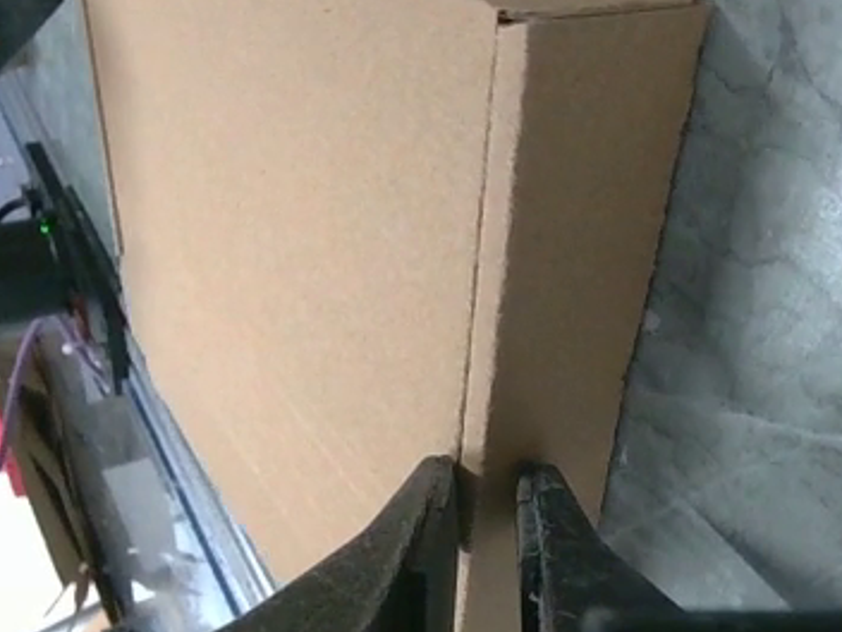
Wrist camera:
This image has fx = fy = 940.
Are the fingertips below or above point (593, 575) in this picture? Above
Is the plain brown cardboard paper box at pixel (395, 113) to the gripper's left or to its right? Left
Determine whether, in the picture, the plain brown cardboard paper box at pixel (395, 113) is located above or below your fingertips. Above
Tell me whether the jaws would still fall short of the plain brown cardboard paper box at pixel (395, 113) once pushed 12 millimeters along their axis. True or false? True
